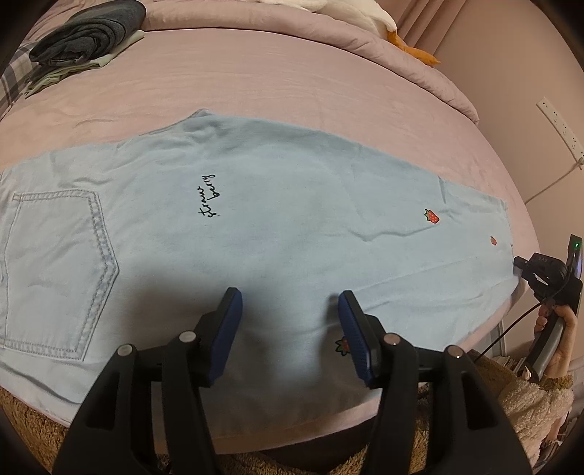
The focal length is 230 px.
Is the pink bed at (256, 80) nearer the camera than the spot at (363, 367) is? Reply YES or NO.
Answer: NO
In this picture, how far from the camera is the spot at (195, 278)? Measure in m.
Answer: roughly 0.106 meters
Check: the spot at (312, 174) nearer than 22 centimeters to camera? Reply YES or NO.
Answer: YES
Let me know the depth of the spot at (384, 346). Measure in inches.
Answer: roughly 2.8 inches
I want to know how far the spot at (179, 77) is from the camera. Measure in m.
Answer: roughly 0.194 meters
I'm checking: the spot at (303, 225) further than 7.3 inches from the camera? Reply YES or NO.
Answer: NO
